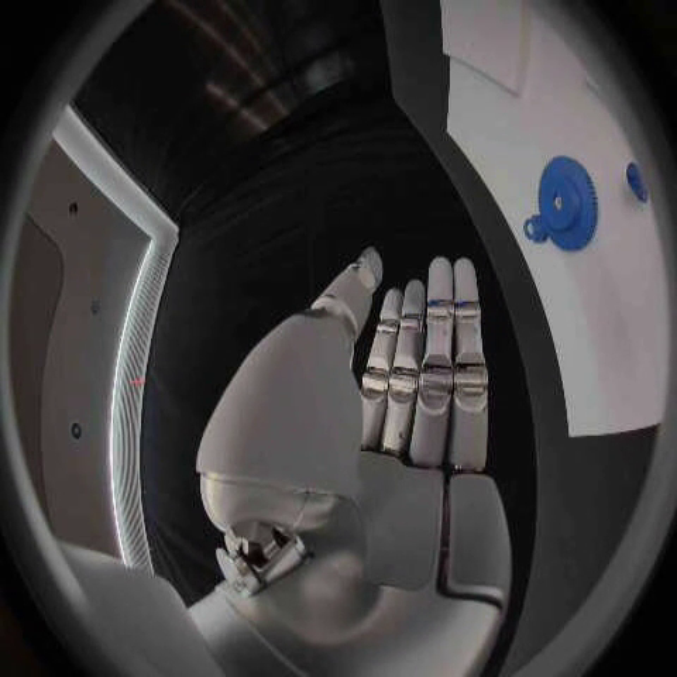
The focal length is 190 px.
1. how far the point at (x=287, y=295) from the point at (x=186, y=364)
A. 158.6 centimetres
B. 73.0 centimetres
B
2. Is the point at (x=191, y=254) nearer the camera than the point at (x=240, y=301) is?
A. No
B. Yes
A
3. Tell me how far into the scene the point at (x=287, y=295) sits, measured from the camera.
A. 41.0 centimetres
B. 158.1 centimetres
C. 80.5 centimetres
C
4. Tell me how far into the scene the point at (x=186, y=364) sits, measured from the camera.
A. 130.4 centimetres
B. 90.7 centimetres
B
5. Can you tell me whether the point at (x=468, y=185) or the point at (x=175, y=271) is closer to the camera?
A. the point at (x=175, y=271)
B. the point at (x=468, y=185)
B
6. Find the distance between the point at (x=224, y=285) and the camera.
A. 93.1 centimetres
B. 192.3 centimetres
A
